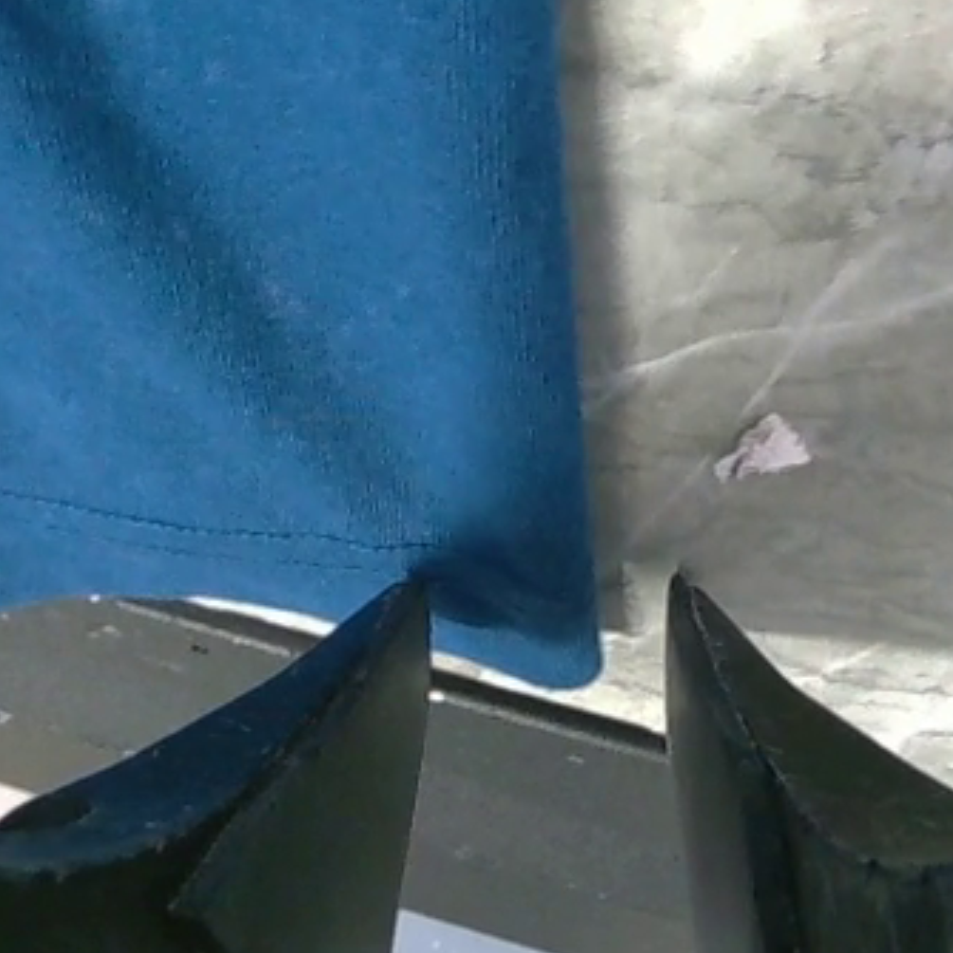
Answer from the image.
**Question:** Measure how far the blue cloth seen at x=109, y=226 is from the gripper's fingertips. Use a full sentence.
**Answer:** The straight-line distance between the gripper tips and the blue cloth seen at x=109, y=226 is 70 millimetres.

